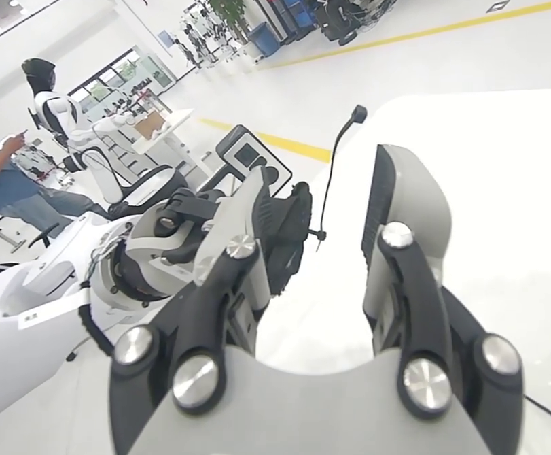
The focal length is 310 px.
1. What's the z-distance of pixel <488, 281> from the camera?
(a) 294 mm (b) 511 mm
a
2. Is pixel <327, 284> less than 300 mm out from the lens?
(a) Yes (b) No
b
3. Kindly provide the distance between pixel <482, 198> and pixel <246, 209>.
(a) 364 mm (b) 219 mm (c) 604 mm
a
